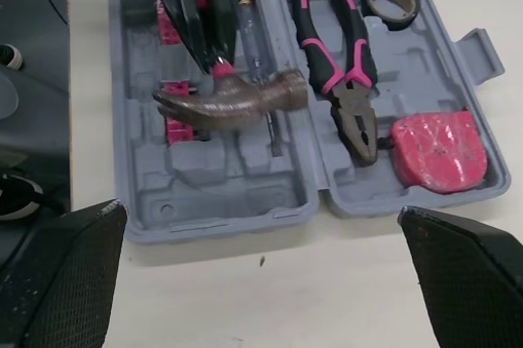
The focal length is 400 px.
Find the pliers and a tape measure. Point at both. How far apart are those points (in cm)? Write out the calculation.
Pliers: pixel (347, 74), depth ≈ 28.0 cm
Tape measure: pixel (441, 149), depth ≈ 25.6 cm
Gap across the image ≈ 7.6 cm
Depth gap = 28.0 - 25.6 = 2.4 cm
Distance = √(gap across the image² + depth gap²) = √(7.6² + 2.4²) = 8.0 cm
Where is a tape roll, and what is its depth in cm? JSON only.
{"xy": [390, 2], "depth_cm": 32.2}
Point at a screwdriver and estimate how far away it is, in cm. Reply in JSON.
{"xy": [256, 52], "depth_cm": 28.9}
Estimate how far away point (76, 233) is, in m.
0.07
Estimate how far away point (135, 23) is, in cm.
30.4
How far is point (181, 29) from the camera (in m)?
0.20
